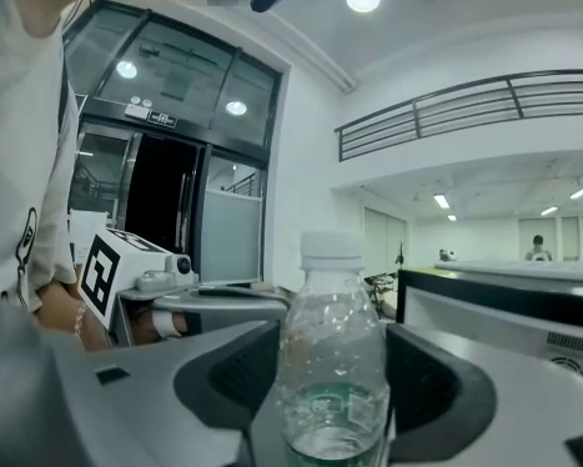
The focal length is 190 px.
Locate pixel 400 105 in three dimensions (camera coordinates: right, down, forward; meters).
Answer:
(1.742, -2.231, 2.456)

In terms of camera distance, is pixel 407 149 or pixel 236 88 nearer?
pixel 407 149

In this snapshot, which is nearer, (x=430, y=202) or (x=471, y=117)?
(x=471, y=117)

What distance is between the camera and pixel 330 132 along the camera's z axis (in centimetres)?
344.2

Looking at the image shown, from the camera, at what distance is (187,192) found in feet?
7.99

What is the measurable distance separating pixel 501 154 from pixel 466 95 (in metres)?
1.18

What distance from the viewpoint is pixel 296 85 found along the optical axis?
2.94 metres

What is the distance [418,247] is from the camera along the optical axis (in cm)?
617.6

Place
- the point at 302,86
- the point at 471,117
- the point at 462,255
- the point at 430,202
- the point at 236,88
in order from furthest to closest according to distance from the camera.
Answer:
the point at 462,255
the point at 430,202
the point at 302,86
the point at 236,88
the point at 471,117

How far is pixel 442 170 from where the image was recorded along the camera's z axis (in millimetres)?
1972

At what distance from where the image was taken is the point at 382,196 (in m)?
4.47

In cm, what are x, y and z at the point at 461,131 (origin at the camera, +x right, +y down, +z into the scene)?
(213.8, -137.8, 161.9)

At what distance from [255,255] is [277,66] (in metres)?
3.46

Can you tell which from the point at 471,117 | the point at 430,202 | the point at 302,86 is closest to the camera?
the point at 471,117

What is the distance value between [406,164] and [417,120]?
0.83 metres

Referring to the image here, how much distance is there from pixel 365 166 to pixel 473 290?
3137 mm

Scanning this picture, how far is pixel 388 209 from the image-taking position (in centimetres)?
502.0

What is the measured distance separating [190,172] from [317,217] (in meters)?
2.08

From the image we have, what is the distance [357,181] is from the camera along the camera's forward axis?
2.96 m

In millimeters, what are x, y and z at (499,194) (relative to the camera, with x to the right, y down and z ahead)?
(4437, -890, 2450)

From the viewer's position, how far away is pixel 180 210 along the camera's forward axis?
2.65m

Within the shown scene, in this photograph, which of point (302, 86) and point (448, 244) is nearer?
point (302, 86)

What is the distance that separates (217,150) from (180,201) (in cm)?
89.5
